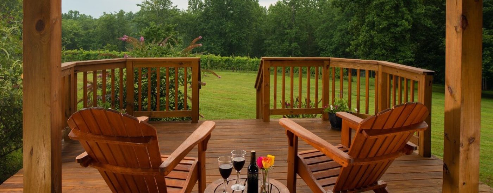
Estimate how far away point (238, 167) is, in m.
2.08
